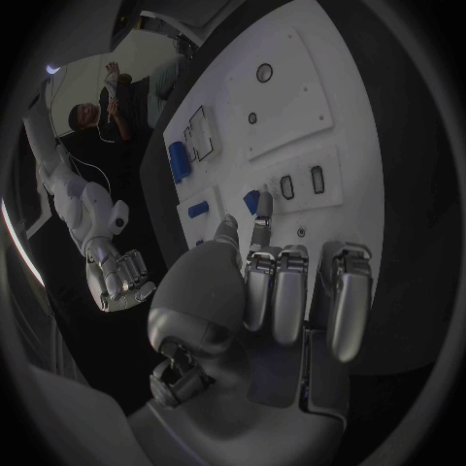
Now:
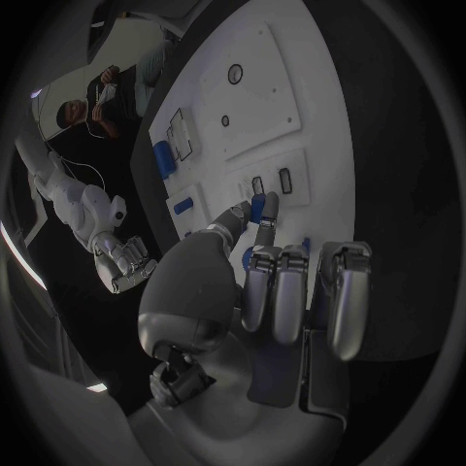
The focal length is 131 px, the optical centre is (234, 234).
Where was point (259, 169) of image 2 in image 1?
[289, 168]
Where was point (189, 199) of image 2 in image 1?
[205, 203]
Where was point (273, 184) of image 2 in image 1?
[304, 184]
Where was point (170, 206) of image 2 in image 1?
[181, 211]
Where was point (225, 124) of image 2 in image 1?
[252, 122]
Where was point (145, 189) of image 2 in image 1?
[153, 196]
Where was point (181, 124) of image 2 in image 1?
[200, 124]
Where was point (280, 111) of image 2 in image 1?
[311, 109]
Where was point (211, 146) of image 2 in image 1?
[233, 145]
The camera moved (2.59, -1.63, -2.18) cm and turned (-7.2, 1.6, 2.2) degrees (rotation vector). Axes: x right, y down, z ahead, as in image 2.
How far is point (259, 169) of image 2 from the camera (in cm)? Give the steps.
In image 1: (289, 168)
Lens distortion: too large to triangulate
Depth by eye ≈ 14.8 cm
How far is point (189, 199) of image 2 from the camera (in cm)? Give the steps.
In image 1: (205, 203)
Lens distortion: too large to triangulate
Depth by eye ≈ 23.8 cm
